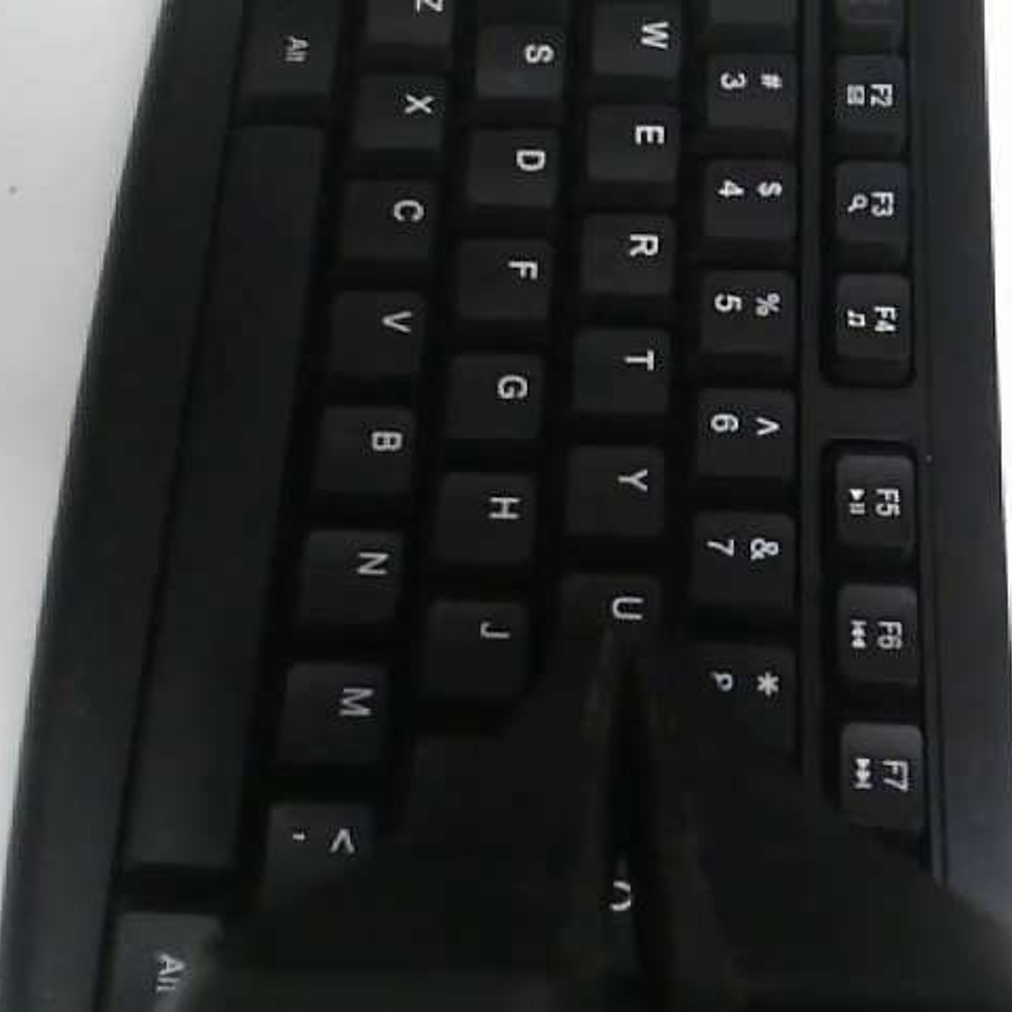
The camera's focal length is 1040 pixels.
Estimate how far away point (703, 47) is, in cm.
17.3
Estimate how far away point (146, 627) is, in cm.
15.4
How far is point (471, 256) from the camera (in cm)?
16.4
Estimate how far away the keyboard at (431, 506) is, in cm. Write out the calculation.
Real span ≈ 14.3 cm
Edge pixels: (62, 506), (1000, 506)
Apparent span = 1000 - 62 = 938 px
Distance from the camera = focal length · real span / apparent span = 1040 · 14.3 / 938 = 15.9 cm
